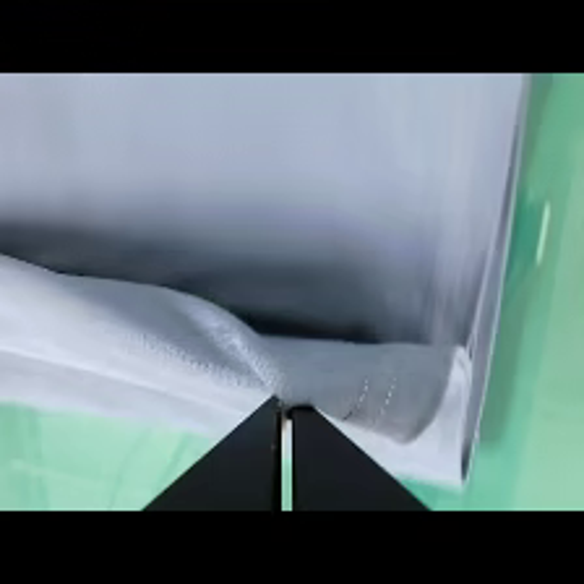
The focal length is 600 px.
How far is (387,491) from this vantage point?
11.2cm

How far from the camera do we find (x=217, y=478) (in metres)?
0.116

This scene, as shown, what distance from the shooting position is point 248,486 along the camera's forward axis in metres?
0.113

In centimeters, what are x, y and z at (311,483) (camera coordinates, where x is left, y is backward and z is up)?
(-1.2, -12.2, -3.3)

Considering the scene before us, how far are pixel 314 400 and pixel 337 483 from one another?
66mm

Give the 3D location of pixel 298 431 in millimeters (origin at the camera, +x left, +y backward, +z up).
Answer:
(-11, -146, -26)

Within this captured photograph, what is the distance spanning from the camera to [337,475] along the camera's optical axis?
0.119m

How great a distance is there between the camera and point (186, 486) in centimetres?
11.2

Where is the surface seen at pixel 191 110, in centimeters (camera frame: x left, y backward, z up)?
(2.3, -22.2, 7.9)

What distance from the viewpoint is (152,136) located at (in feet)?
0.747

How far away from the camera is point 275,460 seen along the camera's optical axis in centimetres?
12.6

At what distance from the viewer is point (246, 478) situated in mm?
116

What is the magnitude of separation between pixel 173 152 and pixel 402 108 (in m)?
0.085

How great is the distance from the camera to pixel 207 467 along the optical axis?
121 millimetres
